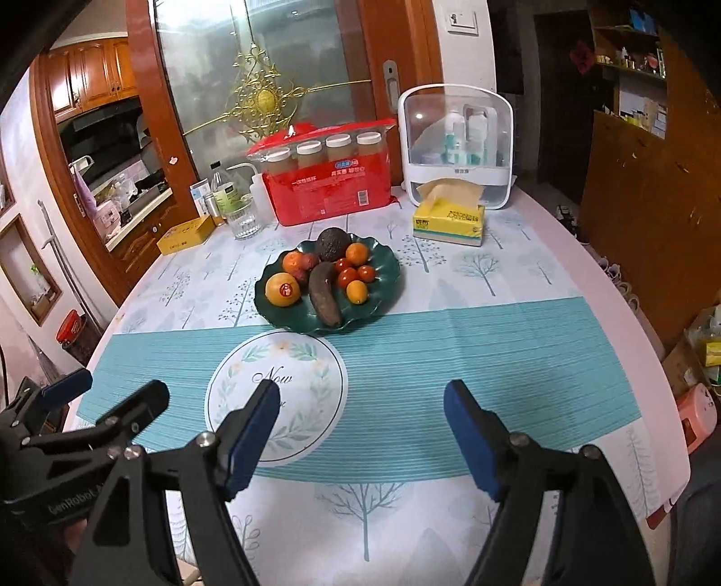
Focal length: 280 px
pixel (x=262, y=473) to pixel (x=141, y=359) straight line (centimetres) = 35.5
depth reading for pixel (x=262, y=473) (centimetres) = 25.3
pixel (x=177, y=124)–pixel (x=186, y=357) distance (centimetres) = 74.2
